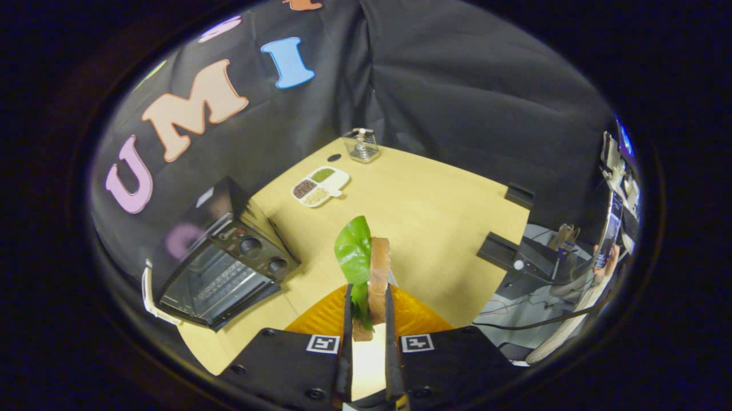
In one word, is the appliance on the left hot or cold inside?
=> Unknown
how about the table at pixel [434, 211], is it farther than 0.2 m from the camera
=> Yes
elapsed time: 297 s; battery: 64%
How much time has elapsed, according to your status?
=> 297 s
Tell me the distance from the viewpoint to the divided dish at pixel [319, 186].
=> 0.508 m
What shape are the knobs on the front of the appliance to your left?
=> Round
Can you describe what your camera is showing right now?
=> My gripper is holding a piece of food with a green leaf above a light-colored table, with a toaster oven on the left and dark fabric hung behind.
